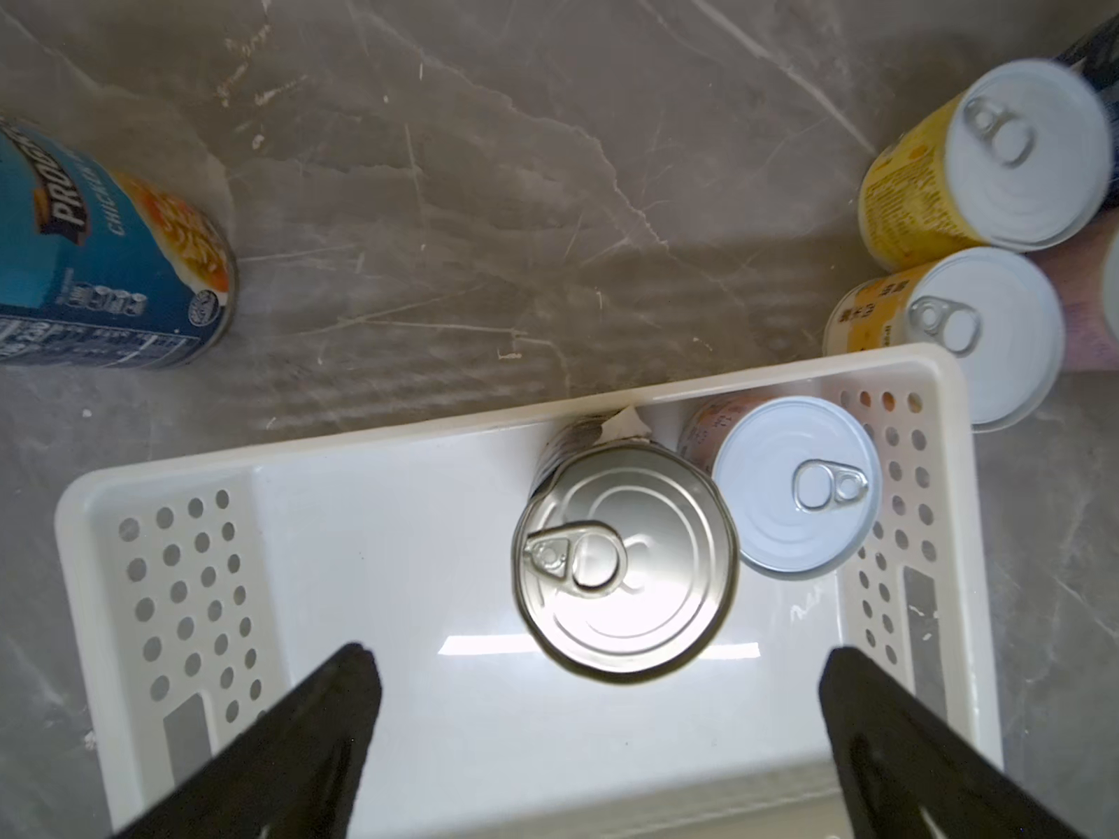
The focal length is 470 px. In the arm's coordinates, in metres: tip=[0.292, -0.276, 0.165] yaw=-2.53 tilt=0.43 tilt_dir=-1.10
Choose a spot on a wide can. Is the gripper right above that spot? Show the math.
Wide can: pixel (622, 537)
Going straight down, the gripper lands at: (580, 565)
Offset right in the image ≈ 0.014 m
Offset up in the image ≈ 0.009 m
Image right, in the arm's axes = (cos(yaw), sin(yaw)) = (cos(-2.53), sin(-2.53)) = (-0.819, -0.574)
Image up, in the arm's axes = (-sin(yaw), cos(yaw)) = (0.574, -0.819)
Move = offset right × image right + offset up × image up = 0.014 × (-0.819, -0.574) + 0.009 × (0.574, -0.819) = (-0.006, -0.015) m
Target = tip + move = (0.292, -0.276) + (-0.006, -0.015) = (0.286, -0.291) m
Distance to move = √((-0.006)² + (-0.015)²) = 0.016 m
Lined up (within 0.02 m)? 0.016 < 0.02, so yes
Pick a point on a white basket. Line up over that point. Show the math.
White basket: pixel (366, 522)
Going straight down, the gripper lands at: (580, 565)
Offset right in the image ≈ -0.110 m
Offset up in the image ≈ -0.014 m, after correcting for the viewing angle (in raw pixels, the point is above the landing spot)
Image right, in the arm's axes = (cos(yaw), sin(yaw)) = (cos(-2.53), sin(-2.53)) = (-0.819, -0.574)
Image up, in the arm's axes = (-sin(yaw), cos(yaw)) = (0.574, -0.819)
Move = offset right × image right + offset up × image up = -0.110 × (-0.819, -0.574) + (-0.014) × (0.574, -0.819) = (0.082, 0.075) m
Target = tip + move = (0.292, -0.276) + (0.082, 0.075) = (0.374, -0.201) m
Distance to move = √(0.082² + 0.075²) = 0.111 m
Lined up to begin with (within 0.02 m)? 0.111 ≥ 0.02, so no
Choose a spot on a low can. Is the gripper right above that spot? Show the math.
Low can: pixel (73, 266)
Going straight down, the gripper lands at: (580, 565)
Offset right in the image ≈ -0.176 m
Offset up in the image ≈ 0.094 m
Image right, in the arm's axes = (cos(yaw), sin(yaw)) = (cos(-2.53), sin(-2.53)) = (-0.819, -0.574)
Image up, in the arm's axes = (-sin(yaw), cos(yaw)) = (0.574, -0.819)
Move = offset right × image right + offset up × image up = -0.176 × (-0.819, -0.574) + 0.094 × (0.574, -0.819) = (0.198, 0.024) m
Target = tip + move = (0.292, -0.276) + (0.198, 0.024) = (0.490, -0.252) m
Distance to move = √(0.198² + 0.024²) = 0.199 m
Lined up (within 0.02 m)? 0.199 ≥ 0.02, so no
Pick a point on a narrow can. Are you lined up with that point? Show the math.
Narrow can: pixel (996, 173)
Going straight down, the gripper lands at: (580, 565)
Offset right in the image ≈ 0.183 m
Offset up in the image ≈ 0.141 m
Image right, in the arm's axes = (cos(yaw), sin(yaw)) = (cos(-2.53), sin(-2.53)) = (-0.819, -0.574)
Image up, in the arm's axes = (-sin(yaw), cos(yaw)) = (0.574, -0.819)
Move = offset right × image right + offset up × image up = 0.183 × (-0.819, -0.574) + 0.141 × (0.574, -0.819) = (-0.069, -0.221) m
Target = tip + move = (0.292, -0.276) + (-0.069, -0.221) = (0.223, -0.497) m
Distance to move = √((-0.069)² + (-0.221)²) = 0.232 m
Lined up (within 0.02 m)? 0.232 ≥ 0.02, so no
